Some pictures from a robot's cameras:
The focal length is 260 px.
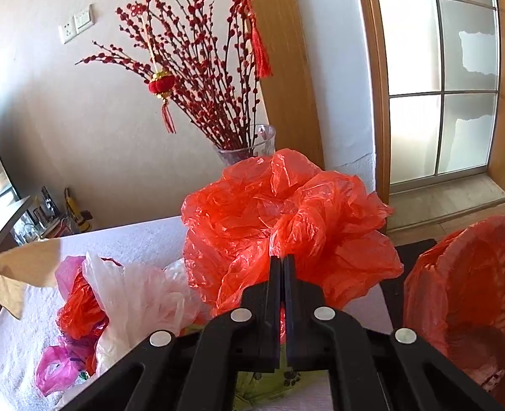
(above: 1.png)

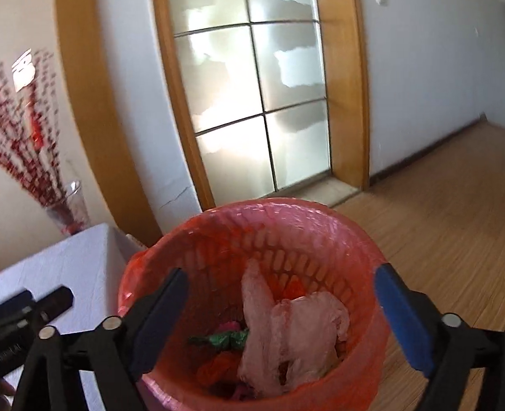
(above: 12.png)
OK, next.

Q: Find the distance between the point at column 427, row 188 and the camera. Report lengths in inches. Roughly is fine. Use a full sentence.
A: The distance from the camera to the point at column 427, row 188 is 57 inches.
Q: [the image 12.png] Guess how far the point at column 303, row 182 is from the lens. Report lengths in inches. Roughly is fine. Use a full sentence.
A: By my estimate, the point at column 303, row 182 is 67 inches from the camera.
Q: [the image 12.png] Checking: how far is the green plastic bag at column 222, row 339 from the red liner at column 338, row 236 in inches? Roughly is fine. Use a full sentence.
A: The 3D distance between the green plastic bag at column 222, row 339 and the red liner at column 338, row 236 comes to 8 inches.
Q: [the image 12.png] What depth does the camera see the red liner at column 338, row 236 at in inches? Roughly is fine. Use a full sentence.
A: The camera is separated from the red liner at column 338, row 236 by 12 inches.
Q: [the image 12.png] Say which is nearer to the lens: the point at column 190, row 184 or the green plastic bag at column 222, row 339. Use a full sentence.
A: The nearer to the camera, of the point at column 190, row 184 and the green plastic bag at column 222, row 339, is the green plastic bag at column 222, row 339.
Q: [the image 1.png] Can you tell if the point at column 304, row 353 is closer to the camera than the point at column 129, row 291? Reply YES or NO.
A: YES
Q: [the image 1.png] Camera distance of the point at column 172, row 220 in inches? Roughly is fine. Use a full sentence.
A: The point at column 172, row 220 is at a depth of 17 inches.
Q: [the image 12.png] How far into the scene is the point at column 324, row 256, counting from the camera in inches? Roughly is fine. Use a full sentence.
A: Looking through the camera, the point at column 324, row 256 is about 13 inches away.
